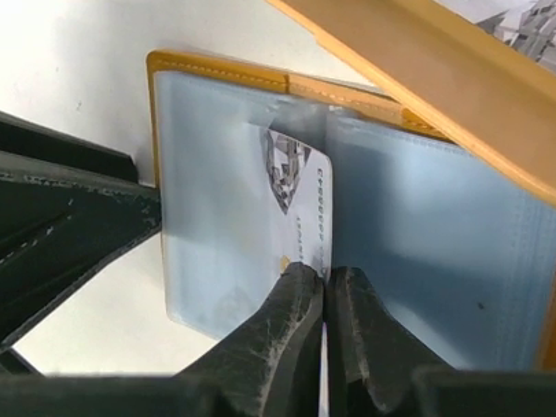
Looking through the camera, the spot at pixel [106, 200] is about 19.6 cm away.
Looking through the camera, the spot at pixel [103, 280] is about 28.7 cm away.
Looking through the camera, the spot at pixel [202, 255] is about 20.6 cm away.
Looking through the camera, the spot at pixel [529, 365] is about 12.7 cm away.
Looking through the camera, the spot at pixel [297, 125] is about 16.1 cm away.
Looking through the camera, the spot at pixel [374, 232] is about 14.9 cm away.
